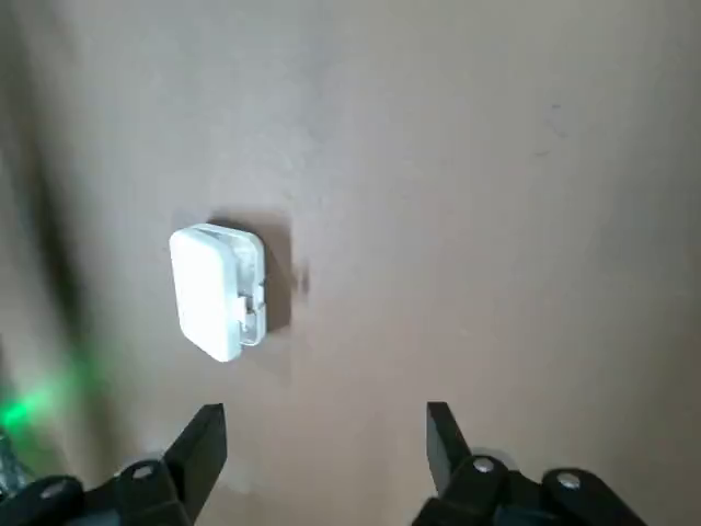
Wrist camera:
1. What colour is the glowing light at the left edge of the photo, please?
Bright green
2. How far in front of the tool tip does the box at column 217, row 289 sit along the gripper's axis, ignoring sideways offset?
193 mm
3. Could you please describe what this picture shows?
A small white plastic case with rounded corners sits on a plain greyish-beige surface, with two black gripper fingers at the bottom and a green glow at the left edge.
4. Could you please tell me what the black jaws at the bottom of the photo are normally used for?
Gripping and picking up objects
5. how much sideways and how much vertical for the gripper to target the box at column 217, row 289
102 mm left, then 12 mm up
